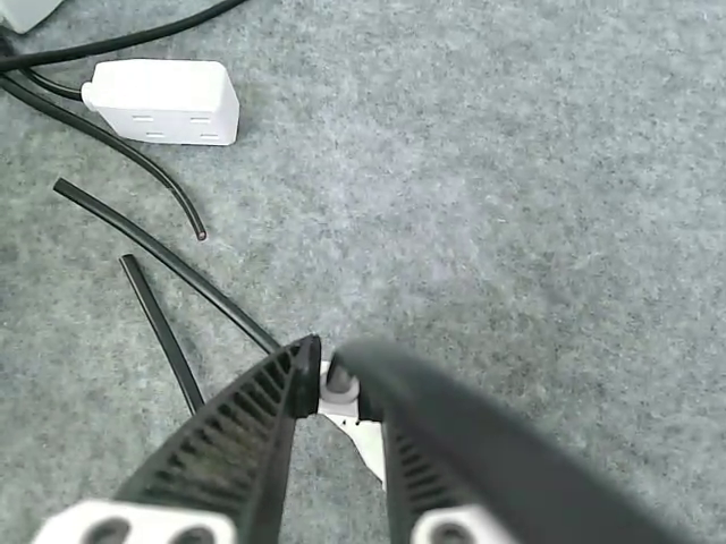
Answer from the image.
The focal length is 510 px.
<question>Which has more distance from the camera: point <664, 481> or point <626, 102>?</question>
<answer>point <626, 102></answer>
<question>I need the actual distance from point <664, 481> to point <125, 367>, not the on-screen one. (Unit: centimeters) No need to be exact. Digits only.</question>
<answer>20</answer>
<question>Point <689, 337> — depth? (Unit: centimeters) No need to be exact. Digits only.</question>
<answer>21</answer>
<question>What depth would a depth sensor at the camera report for point <66, 210>? (Unit: centimeters) No need to be exact. Digits only.</question>
<answer>21</answer>
<question>What's the camera depth reading for point <452, 355>? (Unit: centimeters) No need to be exact. Digits only.</question>
<answer>20</answer>
<question>At what distance from the camera does point <45, 466> appear? (Unit: centimeters) No need to be exact. Digits only.</question>
<answer>18</answer>
<question>Camera distance of point <125, 367>? (Unit: centimeters) No need to be exact. Digits only.</question>
<answer>19</answer>
